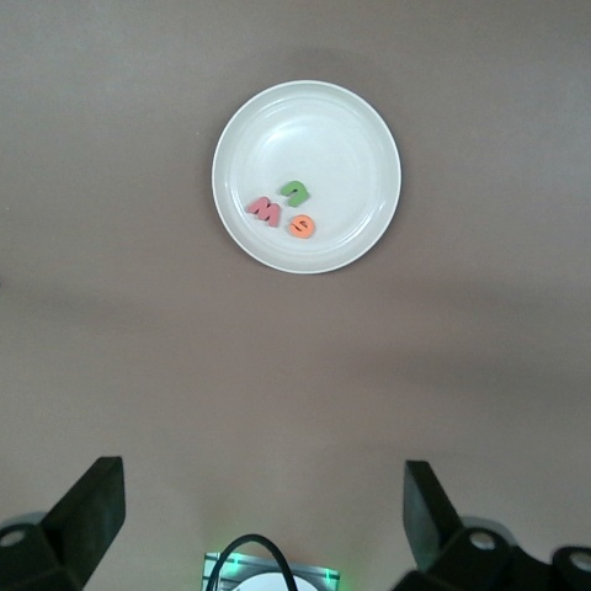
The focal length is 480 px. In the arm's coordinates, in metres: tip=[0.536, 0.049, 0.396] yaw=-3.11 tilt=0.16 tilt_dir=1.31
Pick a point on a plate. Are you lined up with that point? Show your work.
Plate: at (309, 132)
Going straight down, the gripper lands at: (302, 258)
Gap right in the image: about 0.009 m
Gap up in the image: about 0.135 m
Image right, in the arm's axes = (cos(yaw), sin(yaw)) = (cos(-3.11), sin(-3.11)) = (-1.000, -0.032)
Image up, in the arm's axes = (-sin(yaw), cos(yaw)) = (0.032, -1.000)
Move = gap right * image right + gap up * image up = 0.009 * (-1.000, -0.032) + 0.135 * (0.032, -1.000) = (-0.005, -0.135) m
Goal = tip + move = (0.536, 0.049) + (-0.005, -0.135) = (0.531, -0.086) m
Length of the move = sqrt((-0.005)^2 + (-0.135)^2) = 0.135 m
Lined up (within 0.02 m)? 0.135 >= 0.02, so no
